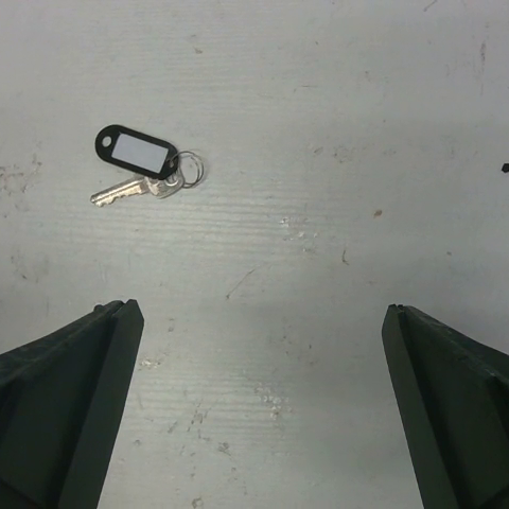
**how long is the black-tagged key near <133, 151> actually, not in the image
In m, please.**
0.049 meters

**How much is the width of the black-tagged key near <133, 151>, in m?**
0.021 meters

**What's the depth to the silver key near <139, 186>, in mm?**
252 millimeters

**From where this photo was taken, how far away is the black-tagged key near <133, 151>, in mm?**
251 millimeters

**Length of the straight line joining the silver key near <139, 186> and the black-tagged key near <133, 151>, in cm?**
1.9 centimeters

